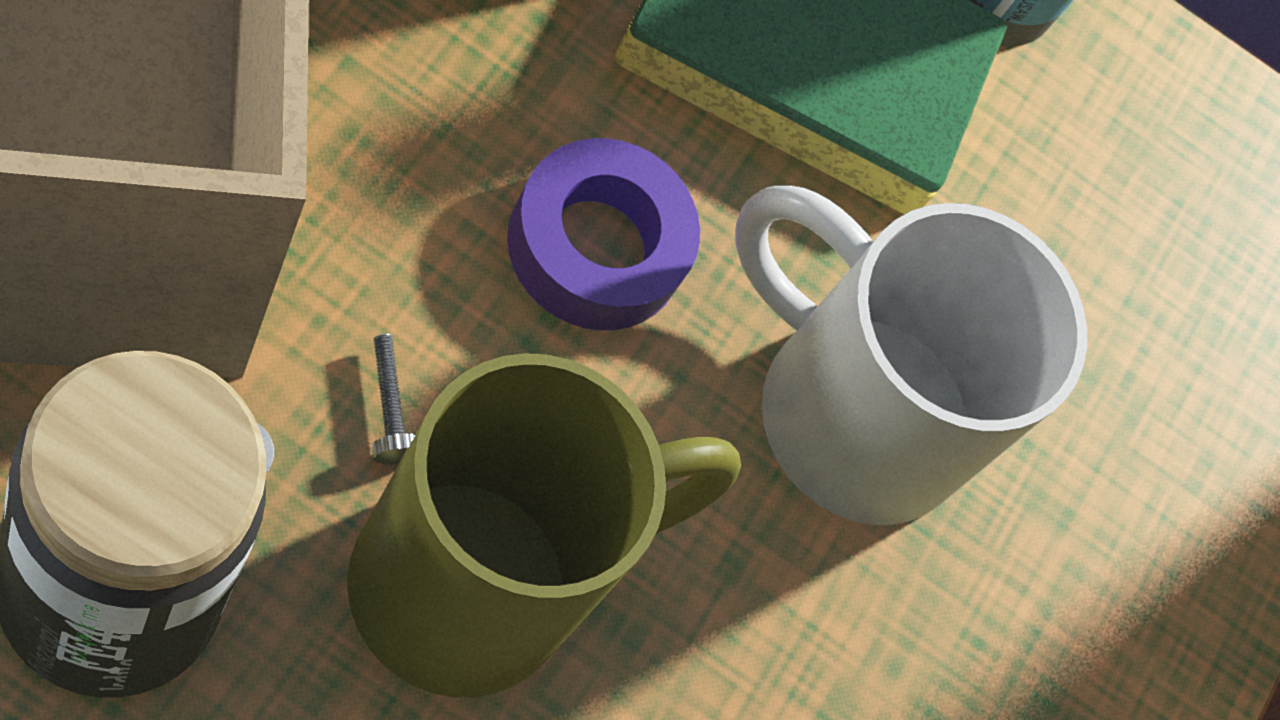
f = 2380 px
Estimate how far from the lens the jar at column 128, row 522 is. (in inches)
approximately 22 inches

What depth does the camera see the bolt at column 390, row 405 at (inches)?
approximately 27 inches

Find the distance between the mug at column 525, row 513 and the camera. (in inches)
approximately 28 inches

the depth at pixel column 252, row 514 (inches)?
approximately 22 inches

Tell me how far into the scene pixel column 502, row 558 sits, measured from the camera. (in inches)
approximately 27 inches

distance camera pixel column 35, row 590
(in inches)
approximately 23 inches

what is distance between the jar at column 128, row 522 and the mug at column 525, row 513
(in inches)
approximately 7 inches

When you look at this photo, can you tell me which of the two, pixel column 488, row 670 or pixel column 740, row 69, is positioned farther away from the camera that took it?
pixel column 740, row 69

